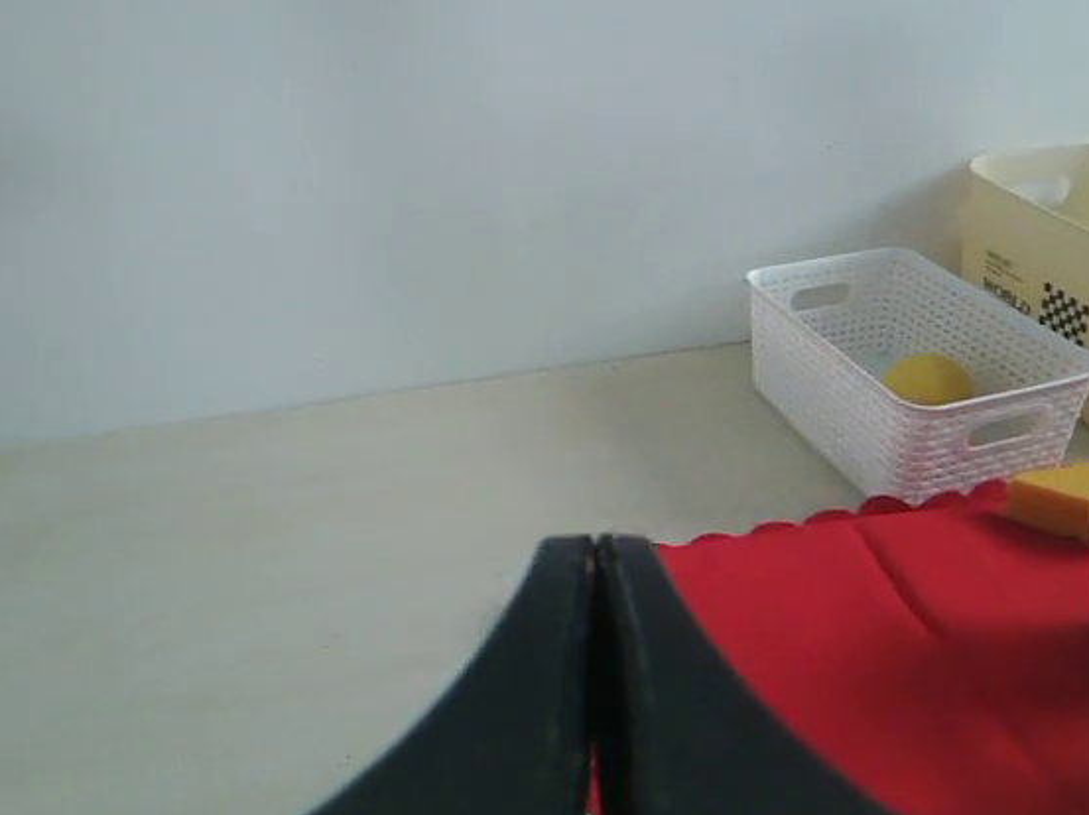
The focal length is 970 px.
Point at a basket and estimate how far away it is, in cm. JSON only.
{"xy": [835, 321], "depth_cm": 76.8}
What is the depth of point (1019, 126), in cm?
78.5
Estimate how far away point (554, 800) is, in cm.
6.5
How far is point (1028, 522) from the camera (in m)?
0.589
